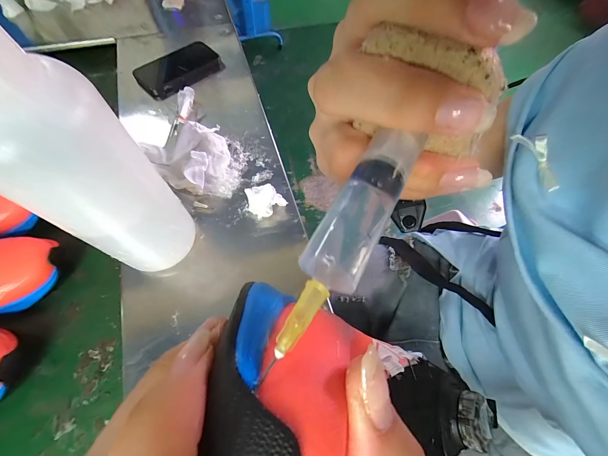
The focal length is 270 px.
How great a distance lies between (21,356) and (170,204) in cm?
26.0

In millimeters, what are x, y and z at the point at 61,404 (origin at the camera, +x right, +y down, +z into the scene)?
(-268, 194, 298)

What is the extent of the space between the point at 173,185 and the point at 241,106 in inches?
11.03

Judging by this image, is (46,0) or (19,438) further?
(46,0)

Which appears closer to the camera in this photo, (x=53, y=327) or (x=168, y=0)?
(x=53, y=327)

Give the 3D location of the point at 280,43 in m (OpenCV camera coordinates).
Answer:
(-0.148, -1.163, 1.690)

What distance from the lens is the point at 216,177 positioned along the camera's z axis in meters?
0.388

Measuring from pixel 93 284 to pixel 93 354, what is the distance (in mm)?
89

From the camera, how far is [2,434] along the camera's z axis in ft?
0.929

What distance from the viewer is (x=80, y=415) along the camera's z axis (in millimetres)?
293

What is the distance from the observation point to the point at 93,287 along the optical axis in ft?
1.171

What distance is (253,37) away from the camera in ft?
5.408

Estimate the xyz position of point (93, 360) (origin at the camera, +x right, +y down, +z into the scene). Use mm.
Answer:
(-250, 156, 318)

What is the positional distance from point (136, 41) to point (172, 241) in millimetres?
490

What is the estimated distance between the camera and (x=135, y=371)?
0.949 ft

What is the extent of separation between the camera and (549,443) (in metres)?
0.329

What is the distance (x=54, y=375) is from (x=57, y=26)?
0.779 m

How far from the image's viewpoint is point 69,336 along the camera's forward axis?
33.3 cm

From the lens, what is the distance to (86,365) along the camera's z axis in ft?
1.036

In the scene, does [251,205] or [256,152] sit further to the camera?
[256,152]

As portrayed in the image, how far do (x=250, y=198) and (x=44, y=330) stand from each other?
0.998 feet

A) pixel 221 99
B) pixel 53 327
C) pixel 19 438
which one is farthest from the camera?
pixel 221 99

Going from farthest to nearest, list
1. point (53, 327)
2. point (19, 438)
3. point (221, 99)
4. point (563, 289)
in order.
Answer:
point (221, 99) → point (53, 327) → point (19, 438) → point (563, 289)
